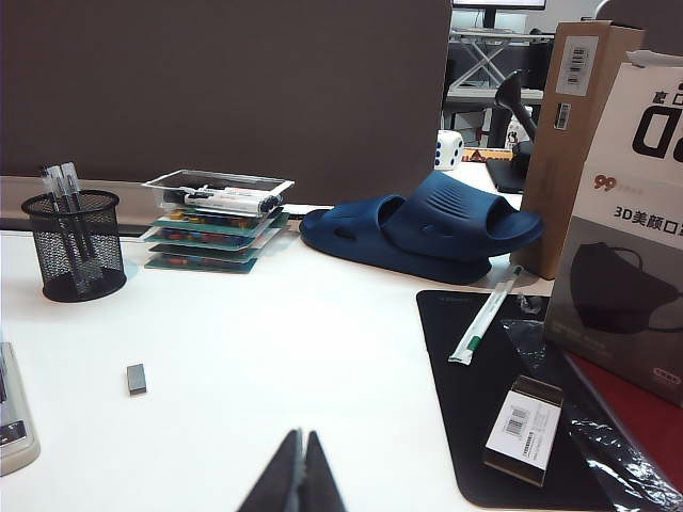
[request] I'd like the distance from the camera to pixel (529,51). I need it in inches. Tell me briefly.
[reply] The depth of pixel (529,51) is 155.2 inches.
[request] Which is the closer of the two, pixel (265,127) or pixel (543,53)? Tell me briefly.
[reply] Out of pixel (265,127) and pixel (543,53), closest to the camera is pixel (265,127).
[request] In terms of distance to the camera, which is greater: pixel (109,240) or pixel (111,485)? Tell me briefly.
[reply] Of the pair pixel (109,240) and pixel (111,485), the one farther out is pixel (109,240).
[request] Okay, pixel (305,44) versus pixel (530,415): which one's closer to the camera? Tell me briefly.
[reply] Of pixel (530,415) and pixel (305,44), the one nearer the lens is pixel (530,415).
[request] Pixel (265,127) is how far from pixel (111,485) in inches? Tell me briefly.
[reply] Measured point to point, pixel (111,485) and pixel (265,127) are 22.0 inches apart.
